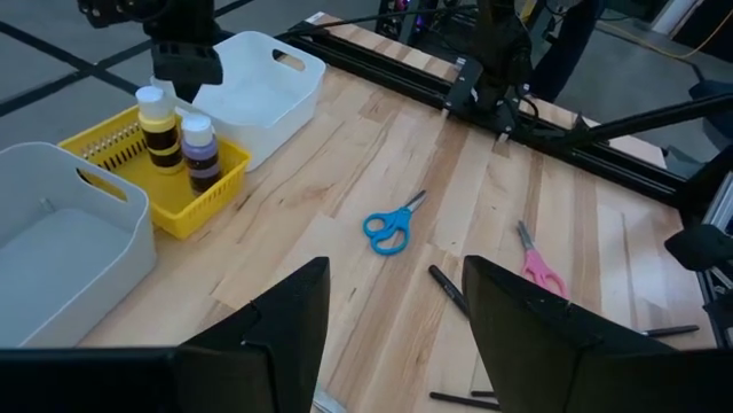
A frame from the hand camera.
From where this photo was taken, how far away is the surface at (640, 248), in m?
Approximately 0.522 meters.
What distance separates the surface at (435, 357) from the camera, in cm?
I'd estimate 35.7 centimeters.
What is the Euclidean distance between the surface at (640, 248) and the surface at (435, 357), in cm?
That's roughly 37.3 centimeters.
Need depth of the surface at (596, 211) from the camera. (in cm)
Approximately 55.5 centimeters.
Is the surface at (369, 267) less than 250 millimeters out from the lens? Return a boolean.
False
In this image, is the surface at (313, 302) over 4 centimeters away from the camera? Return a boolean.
True
